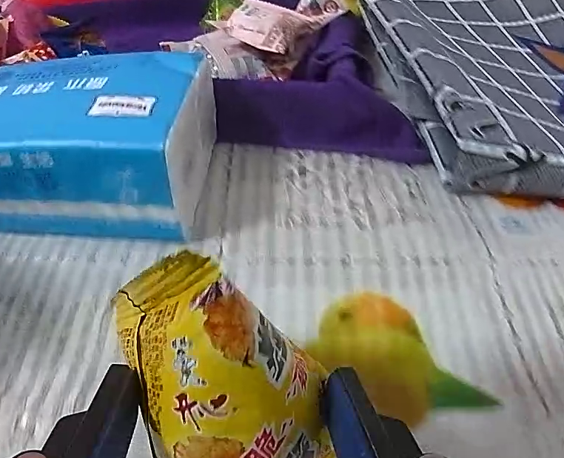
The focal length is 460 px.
In terms of distance to the camera, between the surface at (283, 416) and the surface at (440, 371) the larger belongs to the surface at (440, 371).
The z-distance from the camera to the surface at (206, 367) is 8.4 cm.
The direct distance between the surface at (206, 367) and the surface at (18, 334) works out to 11.7 cm.
The surface at (398, 302) sits 17.7 cm from the camera.
Of the surface at (255, 380) and the surface at (511, 249), the more remote from the camera is the surface at (511, 249).
